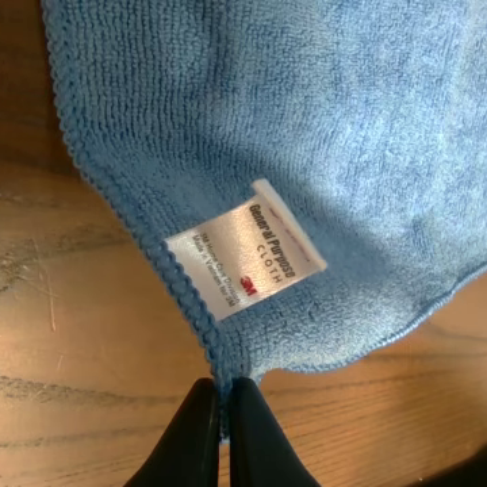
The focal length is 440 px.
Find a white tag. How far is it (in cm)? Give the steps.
Location: (248, 261)
Edges: (220, 215), (271, 293)
Span in pixels = sqrt((271 - 220)^2 + (293 - 215)^2) = 93 px
Actual span ≈ 2.9 cm
Depth = focal length * actual span / span in pixels = 440 * 2.9 / 93 = 13.7 cm
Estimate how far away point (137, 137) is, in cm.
11.5
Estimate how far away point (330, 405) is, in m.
0.219
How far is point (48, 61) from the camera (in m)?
0.100
